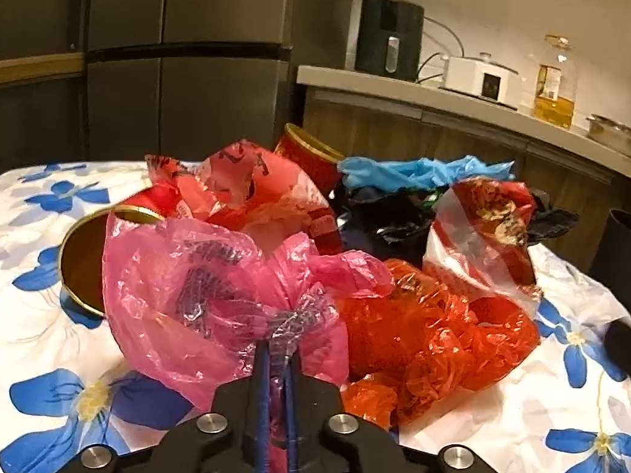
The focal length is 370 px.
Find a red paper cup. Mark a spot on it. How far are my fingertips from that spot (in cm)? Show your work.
Where the fingertips would meet: pixel (276, 357), depth: about 13.1 cm
Red paper cup: pixel (319, 159), depth: about 23.1 cm
Ahead = object depth - fingertip depth = 23.1 - 13.1 = 10.0 cm
Right of the fingertips: about 2.7 cm
Down from the fingertips: about -9.9 cm
Distance = sqrt(ahead^2 + right^2 + down^2) = sqrt(10.0^2 + 2.7^2 + (-9.9)^2) = 14.3 cm
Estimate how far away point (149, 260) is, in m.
0.132
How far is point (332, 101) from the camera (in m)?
0.929
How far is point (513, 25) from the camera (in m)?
1.006
